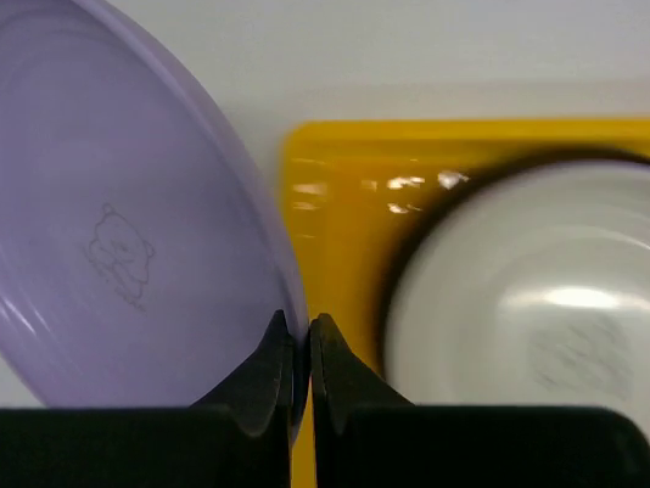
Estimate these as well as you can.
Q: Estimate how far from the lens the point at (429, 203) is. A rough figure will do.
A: 13 in.
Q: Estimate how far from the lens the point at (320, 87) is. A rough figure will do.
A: 13 in.
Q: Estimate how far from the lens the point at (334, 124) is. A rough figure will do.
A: 11 in.
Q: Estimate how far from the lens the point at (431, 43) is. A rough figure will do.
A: 13 in.
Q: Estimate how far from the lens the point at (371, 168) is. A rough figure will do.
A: 13 in.
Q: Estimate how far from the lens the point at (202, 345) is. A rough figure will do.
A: 7 in.
